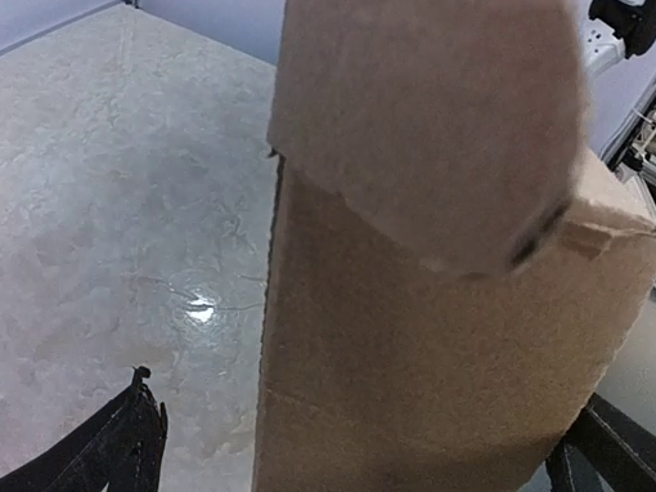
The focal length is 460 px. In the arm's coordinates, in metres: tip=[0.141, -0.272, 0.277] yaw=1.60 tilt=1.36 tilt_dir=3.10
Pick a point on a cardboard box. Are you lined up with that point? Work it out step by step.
Cardboard box: at (416, 372)
Where the gripper would land if lowered straight down: (350, 409)
Offset right in the image ≈ 0.000 m
Offset up in the image ≈ -0.007 m (measured parallel to the ground, though from here the point appears above the landing spot)
Image right, in the arm's axes = (cos(yaw), sin(yaw)) = (cos(1.60), sin(1.60)) = (-0.029, 1.000)
Image up, in the arm's axes = (-sin(yaw), cos(yaw)) = (-1.000, -0.029)
Move = offset right · image right + offset up · image up = 0.000 · (-0.029, 1.000) + (-0.007) · (-1.000, -0.029) = (0.007, 0.000) m
Goal = tip + move = (0.141, -0.272) + (0.007, 0.000) = (0.148, -0.272) m
Distance to move = √(0.007² + 0.000²) = 0.007 m
Lined up (within 0.02 m)? 0.007 < 0.02, so yes
